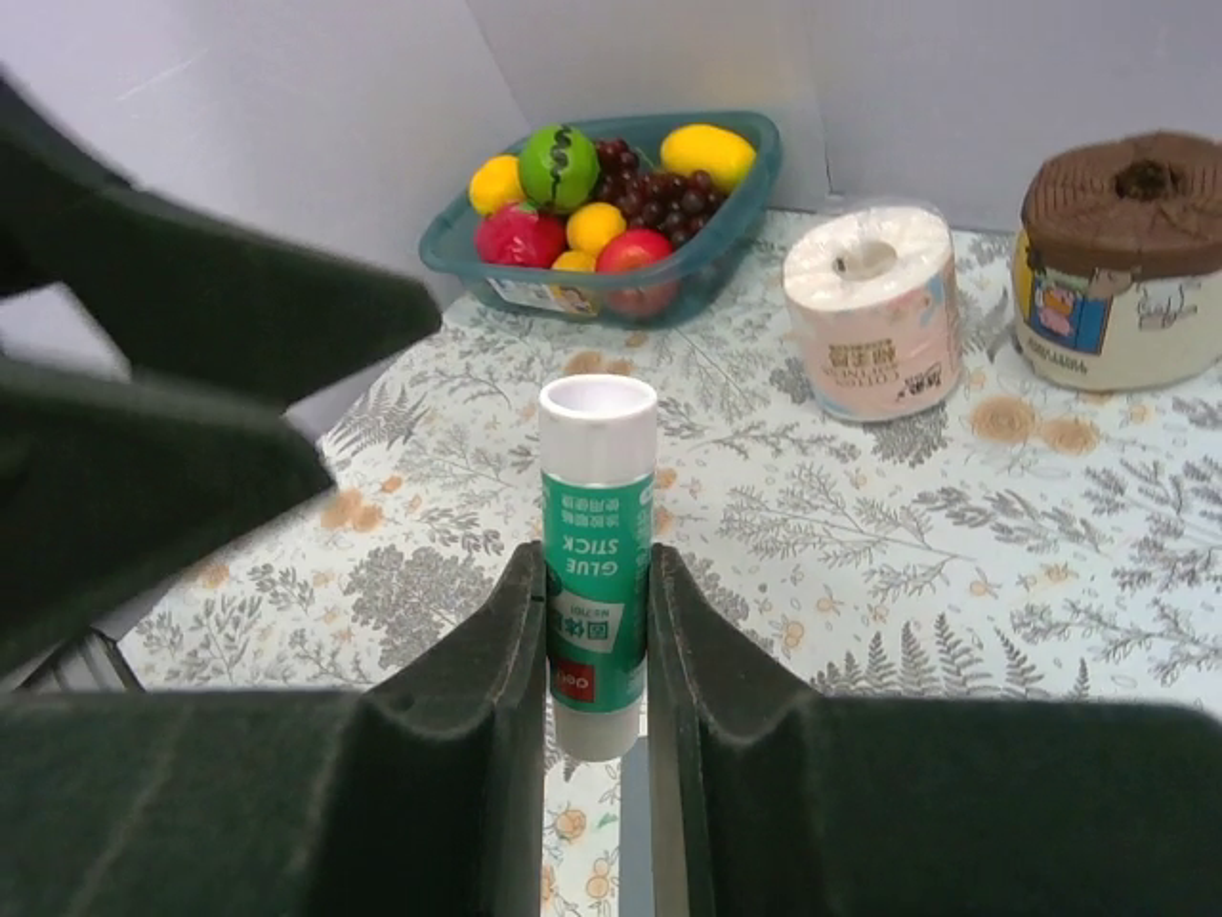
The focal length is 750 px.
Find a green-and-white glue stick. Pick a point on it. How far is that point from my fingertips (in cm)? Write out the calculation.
Where the fingertips would meet: at (604, 563), depth ≈ 14.9 cm
Green-and-white glue stick: at (596, 419), depth ≈ 11.4 cm
Forward = object depth − fingertip depth = 11.4 − 14.9 = -3.5 cm
Right of the fingertips ≈ -0.1 cm
Down from the fingertips ≈ -2.6 cm
Distance = √(forward² + right² + down²) = √((-3.5)² + (-0.1)² + (-2.6)²) = 4.4 cm
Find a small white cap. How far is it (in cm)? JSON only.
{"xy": [596, 740], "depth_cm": 13.9}
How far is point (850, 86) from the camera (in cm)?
62.0
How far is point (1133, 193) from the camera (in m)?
0.425
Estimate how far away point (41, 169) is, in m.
0.157
